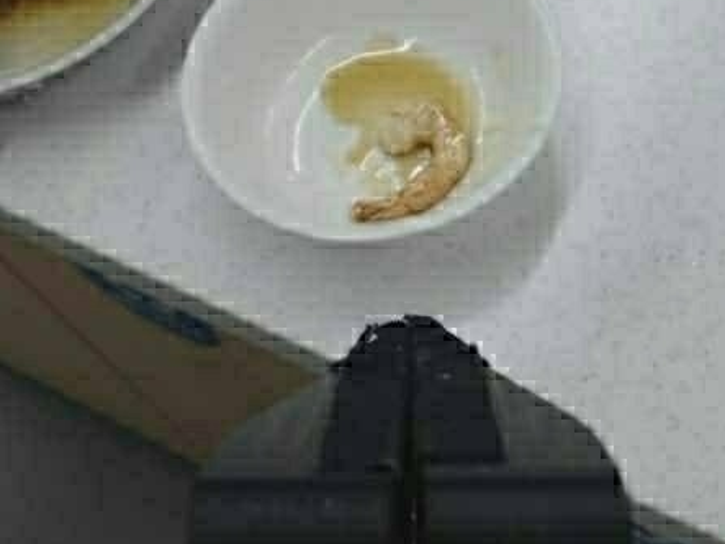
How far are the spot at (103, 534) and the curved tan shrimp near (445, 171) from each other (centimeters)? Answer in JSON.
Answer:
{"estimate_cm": 100.6}
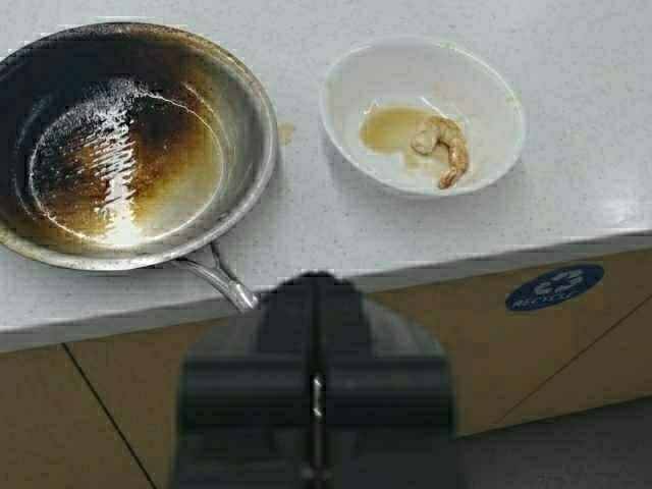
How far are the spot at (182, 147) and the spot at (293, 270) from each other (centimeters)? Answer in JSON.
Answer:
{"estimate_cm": 11.8}
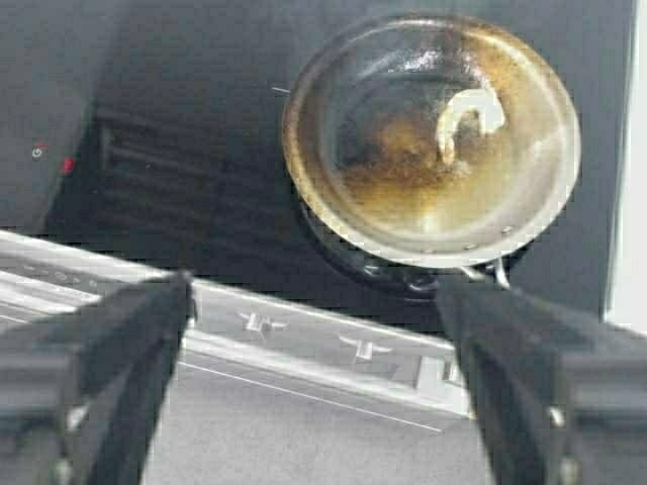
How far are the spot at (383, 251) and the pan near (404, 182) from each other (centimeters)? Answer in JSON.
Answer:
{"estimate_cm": 6.9}
